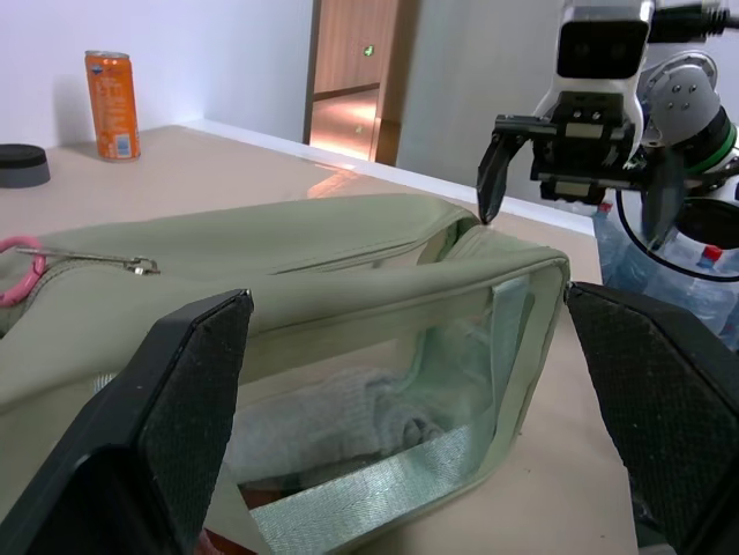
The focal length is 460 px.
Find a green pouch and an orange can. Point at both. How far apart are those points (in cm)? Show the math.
Green pouch: at (394, 301), depth ≈ 16.6 cm
Orange can: at (109, 68), depth ≈ 59.7 cm
Difference across the image ≈ 46.3 cm
Depth difference = 59.7 − 16.6 = 43.1 cm
Distance = √(difference across the image² + depth difference²) = √(46.3² + 43.1²) = 63.3 cm
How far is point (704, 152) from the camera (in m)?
0.34
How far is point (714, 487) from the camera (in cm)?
6.1
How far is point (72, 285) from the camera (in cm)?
15.1
